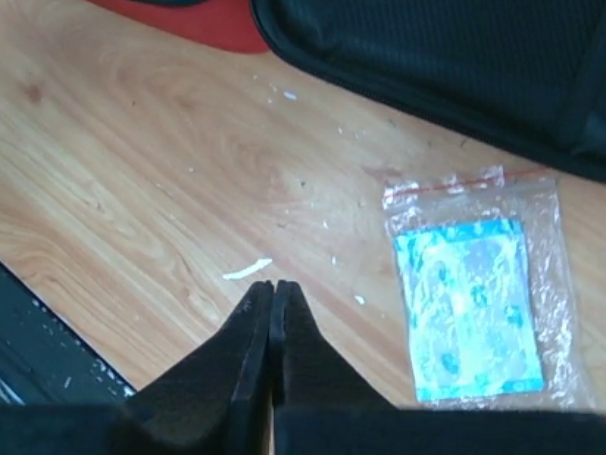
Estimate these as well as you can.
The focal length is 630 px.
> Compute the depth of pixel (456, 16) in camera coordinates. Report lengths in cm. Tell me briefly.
The estimated depth of pixel (456, 16) from the camera is 28.1 centimetres.
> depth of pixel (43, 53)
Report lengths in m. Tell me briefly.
In this image, the depth of pixel (43, 53) is roughly 0.443 metres.
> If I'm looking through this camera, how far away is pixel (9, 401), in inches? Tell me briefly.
Pixel (9, 401) is at a depth of 17.5 inches.
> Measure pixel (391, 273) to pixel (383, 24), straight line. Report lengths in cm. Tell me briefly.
Going straight from pixel (391, 273) to pixel (383, 24) covers 13.5 centimetres.
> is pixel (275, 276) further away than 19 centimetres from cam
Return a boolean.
true
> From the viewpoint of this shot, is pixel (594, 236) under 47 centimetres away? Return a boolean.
true
